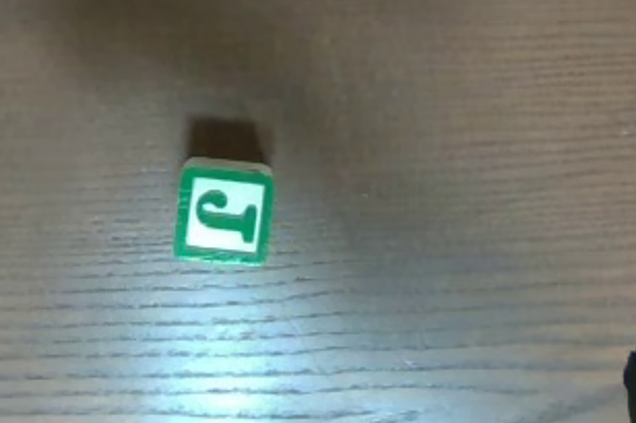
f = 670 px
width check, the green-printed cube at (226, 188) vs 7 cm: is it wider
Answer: No.
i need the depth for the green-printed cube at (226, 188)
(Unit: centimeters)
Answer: About 21.2 cm from the camera.
